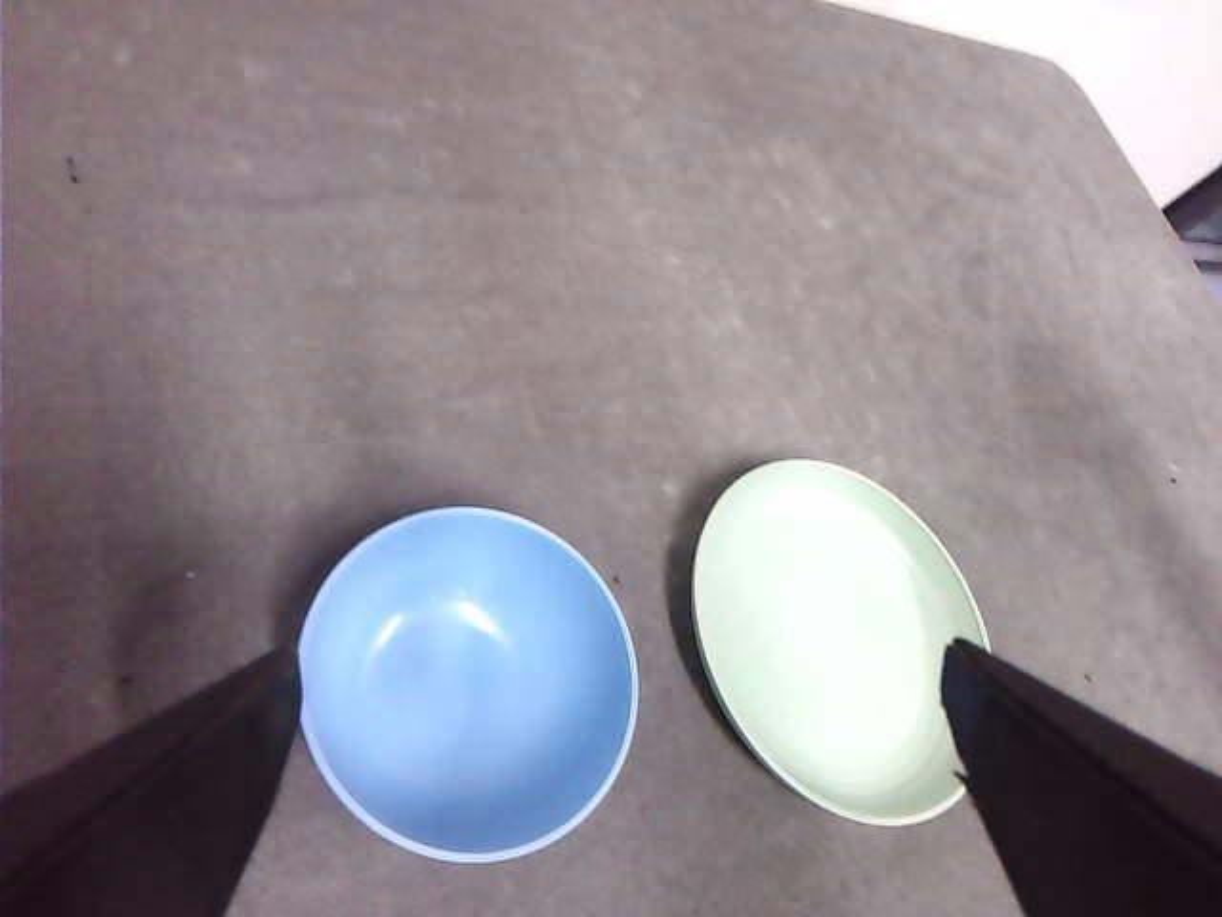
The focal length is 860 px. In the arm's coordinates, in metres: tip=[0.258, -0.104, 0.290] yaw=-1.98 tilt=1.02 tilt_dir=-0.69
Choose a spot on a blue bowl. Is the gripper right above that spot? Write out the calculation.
Blue bowl: at (468, 663)
Spot straight below the gripper: (334, 915)
Error right in the image: about 0.038 m
Error up in the image: about 0.100 m
Image right, in the arm's axes = (cos(yaw), sin(yaw)) = (cos(-1.98), sin(-1.98)) = (-0.398, -0.917)
Image up, in the arm's axes = (-sin(yaw), cos(yaw)) = (0.917, -0.398)
Move = error right * image right + error up * image up = 0.038 * (-0.398, -0.917) + 0.100 * (0.917, -0.398) = (0.077, -0.075) m
New position = tip + move = (0.258, -0.104) + (0.077, -0.075) = (0.335, -0.179) m
Distance to move = sqrt(0.077^2 + (-0.075)^2) = 0.107 m
Lined up (within 0.02 m)? 0.107 >= 0.02, so no
